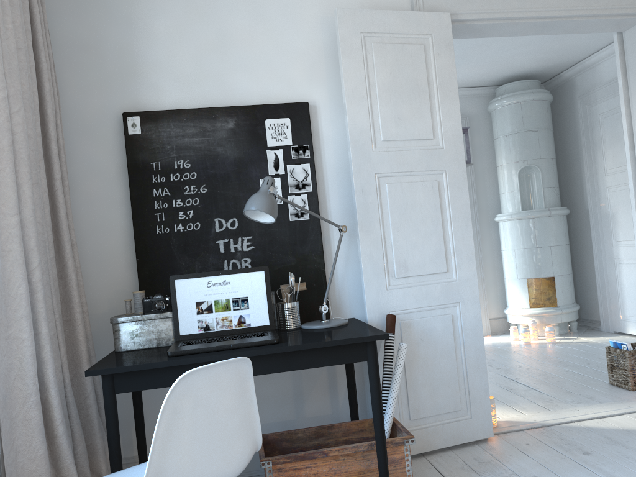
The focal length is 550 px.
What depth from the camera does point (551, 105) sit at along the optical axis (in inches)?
253

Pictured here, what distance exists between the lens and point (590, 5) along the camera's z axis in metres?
3.18

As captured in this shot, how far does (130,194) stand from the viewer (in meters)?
2.76

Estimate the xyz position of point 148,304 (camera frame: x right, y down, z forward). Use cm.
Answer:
(-76, 25, 246)

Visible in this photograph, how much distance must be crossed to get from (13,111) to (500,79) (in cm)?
525

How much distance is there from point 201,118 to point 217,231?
1.92ft

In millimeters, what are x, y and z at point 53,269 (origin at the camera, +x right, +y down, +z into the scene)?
(-1132, 91, 2358)

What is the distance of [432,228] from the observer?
293 cm

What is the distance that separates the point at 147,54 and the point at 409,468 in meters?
2.38

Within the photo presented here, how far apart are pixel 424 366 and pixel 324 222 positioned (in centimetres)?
93

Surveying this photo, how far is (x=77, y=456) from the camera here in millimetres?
2308

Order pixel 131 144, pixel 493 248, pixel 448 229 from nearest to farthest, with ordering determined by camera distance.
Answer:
pixel 131 144
pixel 448 229
pixel 493 248

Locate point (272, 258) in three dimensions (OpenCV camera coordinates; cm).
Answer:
(-23, 5, 286)

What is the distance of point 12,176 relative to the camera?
2.00 metres

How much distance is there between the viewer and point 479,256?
623 centimetres

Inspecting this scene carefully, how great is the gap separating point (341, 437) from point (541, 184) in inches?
165

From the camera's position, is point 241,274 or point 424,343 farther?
point 424,343

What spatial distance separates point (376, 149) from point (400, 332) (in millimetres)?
959

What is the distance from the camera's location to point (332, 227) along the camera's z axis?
2.97 meters

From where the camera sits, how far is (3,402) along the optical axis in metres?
1.88

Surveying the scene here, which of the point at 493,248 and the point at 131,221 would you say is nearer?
the point at 131,221

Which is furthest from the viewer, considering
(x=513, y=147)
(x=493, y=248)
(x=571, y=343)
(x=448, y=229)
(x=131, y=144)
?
(x=493, y=248)

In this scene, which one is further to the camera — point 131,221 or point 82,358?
point 131,221
